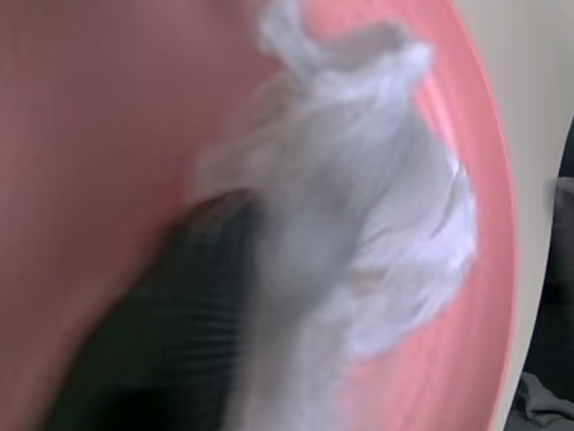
A string stretched from pixel (x=296, y=393) to pixel (x=400, y=311) would measure 0.032 meters.
The distance from the camera to pixel (x=400, y=311) is 0.142 meters.
distance from pixel (x=436, y=404) to pixel (x=447, y=393) is roughly 0.006 meters
As the crow flies, pixel (x=457, y=22) to pixel (x=325, y=222) is 0.142 meters.
